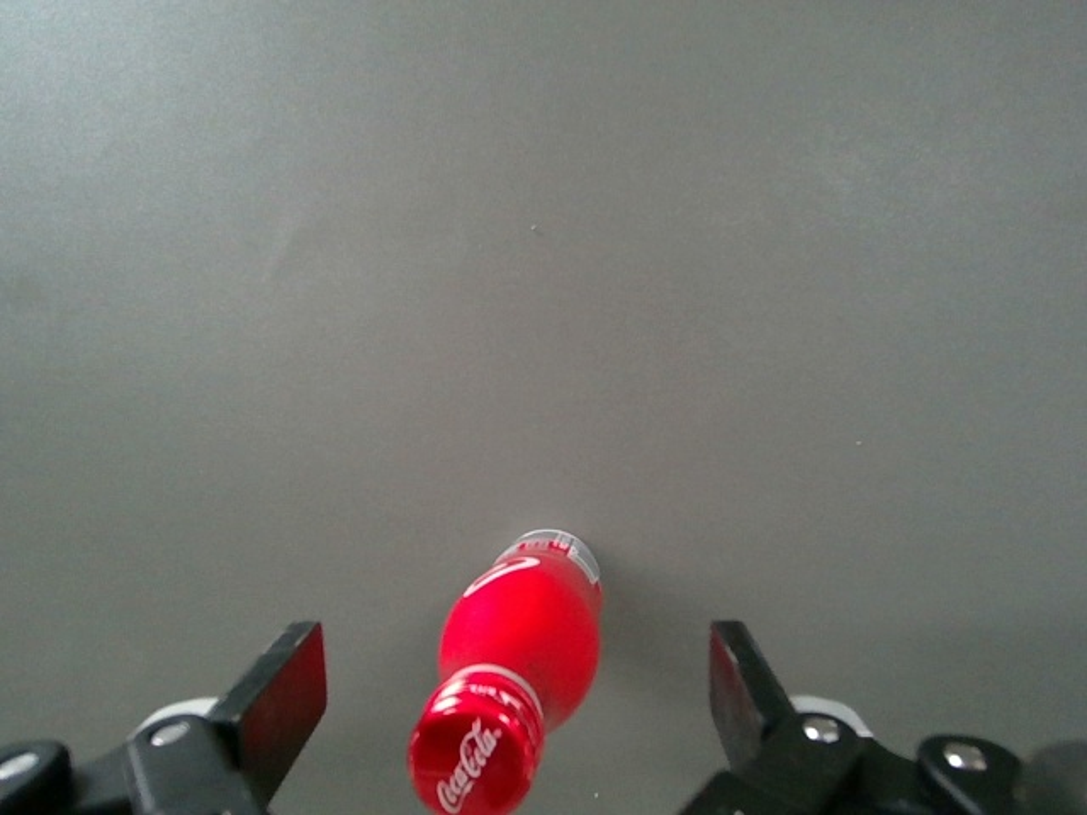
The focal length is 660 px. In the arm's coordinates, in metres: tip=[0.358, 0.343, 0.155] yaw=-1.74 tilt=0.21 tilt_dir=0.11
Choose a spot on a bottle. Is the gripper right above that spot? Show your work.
Bottle: at (512, 678)
Spot straight below the gripper: (520, 612)
Gap right in the image ≈ 0.002 m
Gap up in the image ≈ -0.008 m
Image right, in the arm's axes = (cos(yaw), sin(yaw)) = (cos(-1.74), sin(-1.74)) = (-0.168, -0.986)
Image up, in the arm's axes = (-sin(yaw), cos(yaw)) = (0.986, -0.168)
Move = gap right × image right + gap up × image up = 0.002 × (-0.168, -0.986) + (-0.008) × (0.986, -0.168) = (-0.008, -0.001) m
Goal = tip + move = (0.358, 0.343) + (-0.008, -0.001) = (0.350, 0.342) m
Distance to move = √((-0.008)² + (-0.001)²) = 0.008 m
Lined up (within 0.02 m)? 0.008 < 0.02, so yes
